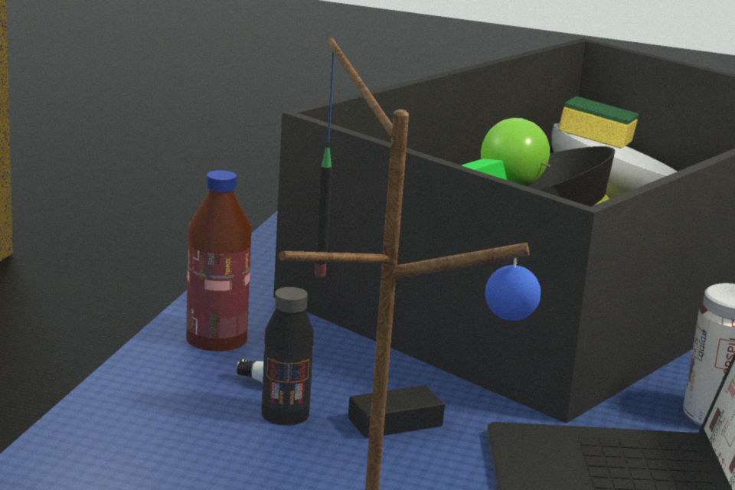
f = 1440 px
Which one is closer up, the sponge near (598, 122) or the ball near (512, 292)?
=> ball
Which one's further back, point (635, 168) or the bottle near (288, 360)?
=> point (635, 168)
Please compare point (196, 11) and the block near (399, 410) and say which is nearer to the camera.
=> block near (399, 410)
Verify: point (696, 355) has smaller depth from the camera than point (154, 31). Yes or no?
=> yes
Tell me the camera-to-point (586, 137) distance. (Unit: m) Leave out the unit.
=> 1.83
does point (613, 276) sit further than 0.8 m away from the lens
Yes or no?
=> yes
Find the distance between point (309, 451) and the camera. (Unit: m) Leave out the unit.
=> 1.33
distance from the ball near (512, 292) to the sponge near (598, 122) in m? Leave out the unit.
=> 0.85
